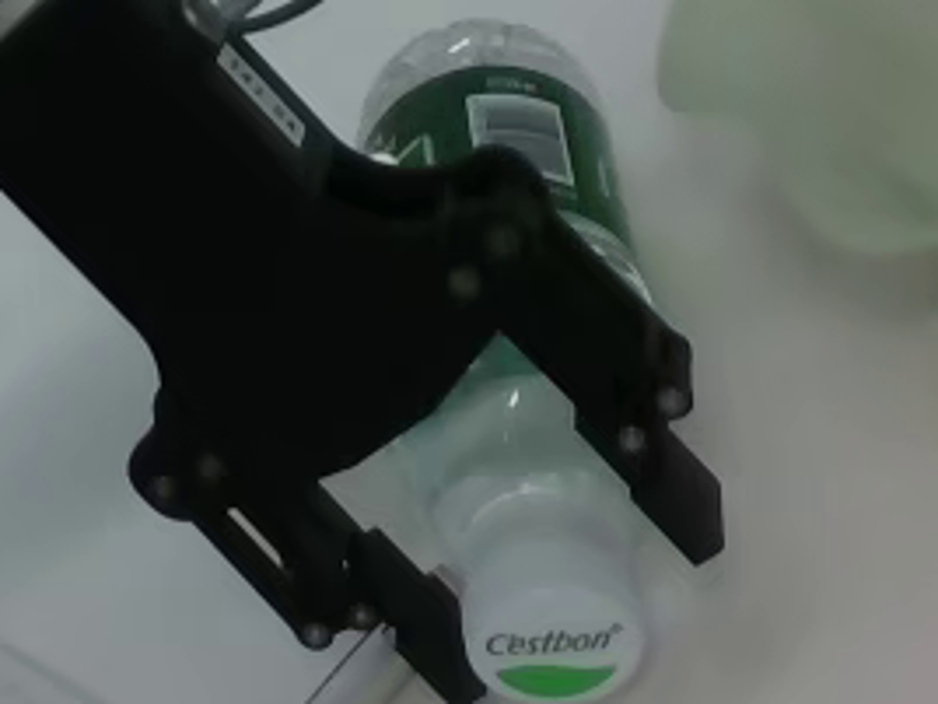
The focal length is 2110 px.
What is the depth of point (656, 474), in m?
0.379
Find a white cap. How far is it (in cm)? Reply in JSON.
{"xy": [551, 600], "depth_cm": 37.4}
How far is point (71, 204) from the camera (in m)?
0.342
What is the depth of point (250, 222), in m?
0.339
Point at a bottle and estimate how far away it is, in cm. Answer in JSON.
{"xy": [533, 520], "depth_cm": 38.5}
